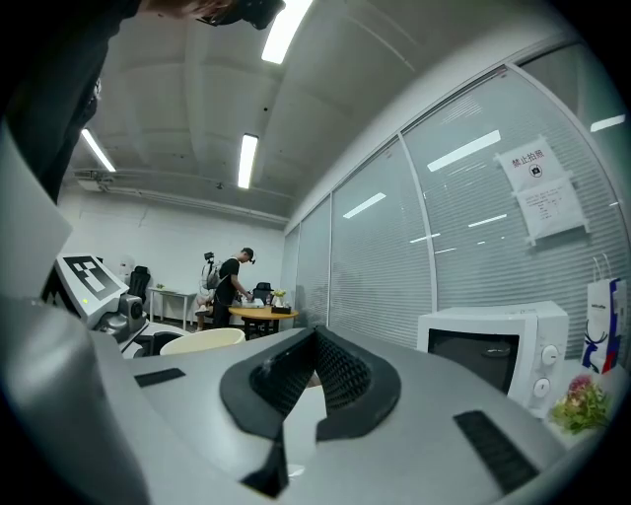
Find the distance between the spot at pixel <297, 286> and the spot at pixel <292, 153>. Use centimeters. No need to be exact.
It comes to 249 centimeters.
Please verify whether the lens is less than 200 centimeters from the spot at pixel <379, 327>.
Yes.
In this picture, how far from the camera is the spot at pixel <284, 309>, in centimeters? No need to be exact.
The depth is 185 centimeters.
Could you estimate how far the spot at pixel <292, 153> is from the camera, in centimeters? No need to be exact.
Its depth is about 254 centimeters.
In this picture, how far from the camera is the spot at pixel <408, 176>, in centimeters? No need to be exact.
Roughly 90 centimeters from the viewpoint.
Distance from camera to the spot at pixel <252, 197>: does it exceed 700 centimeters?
No.
